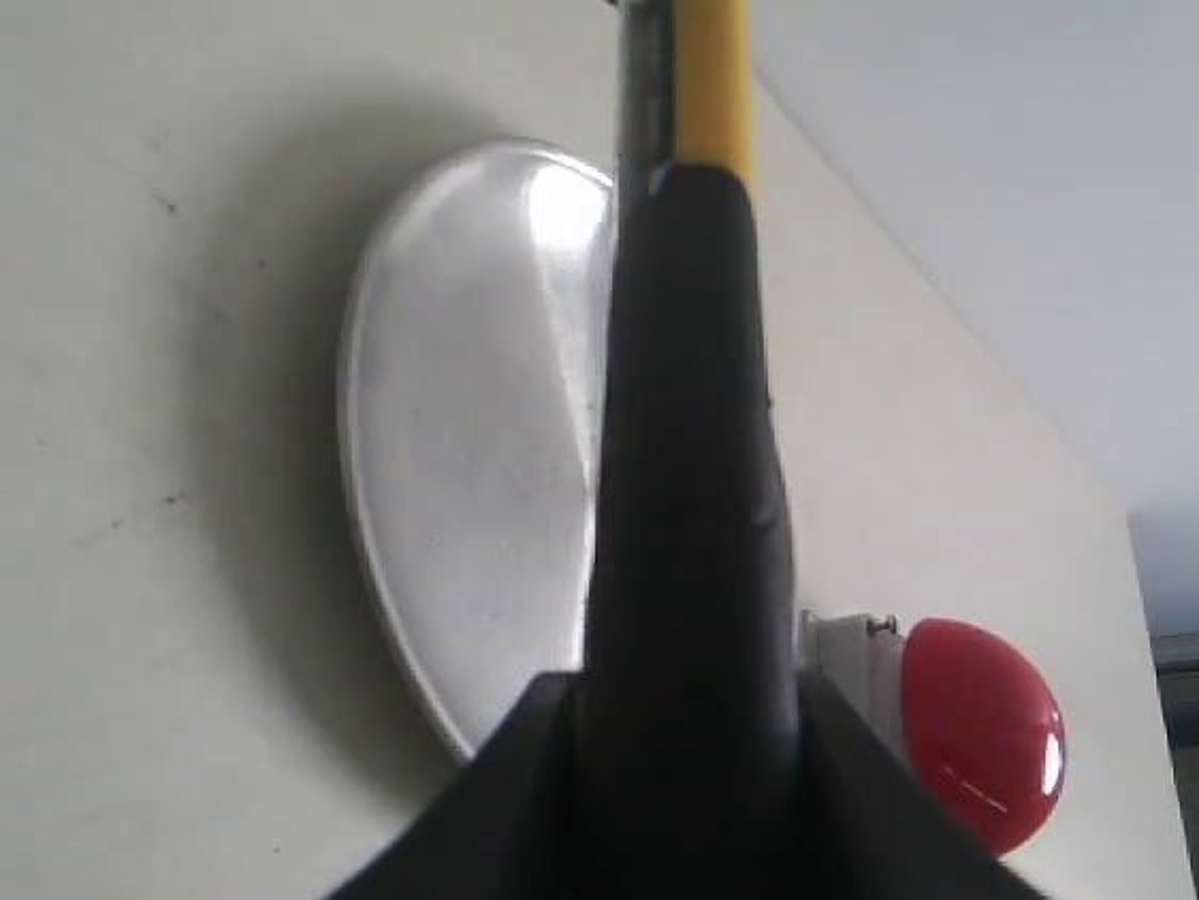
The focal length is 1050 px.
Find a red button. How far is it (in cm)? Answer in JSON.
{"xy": [978, 709], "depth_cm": 38.4}
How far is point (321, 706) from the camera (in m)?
0.220
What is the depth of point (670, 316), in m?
0.110
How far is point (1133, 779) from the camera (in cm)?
82.6
